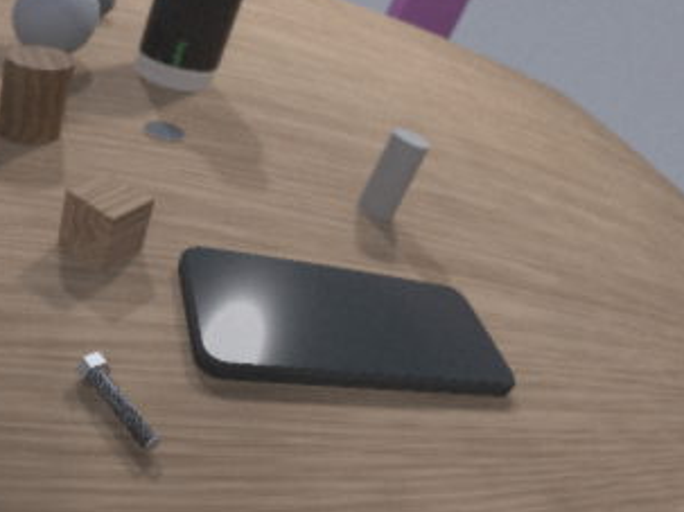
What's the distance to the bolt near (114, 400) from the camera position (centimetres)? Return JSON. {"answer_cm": 17.0}
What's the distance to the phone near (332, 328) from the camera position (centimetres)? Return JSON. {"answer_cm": 24.0}
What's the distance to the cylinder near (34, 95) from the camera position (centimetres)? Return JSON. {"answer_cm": 26.7}
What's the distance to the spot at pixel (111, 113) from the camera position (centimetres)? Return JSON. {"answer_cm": 34.1}
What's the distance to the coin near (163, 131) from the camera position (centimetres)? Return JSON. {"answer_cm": 34.1}
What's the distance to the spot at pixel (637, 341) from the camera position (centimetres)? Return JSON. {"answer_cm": 38.2}
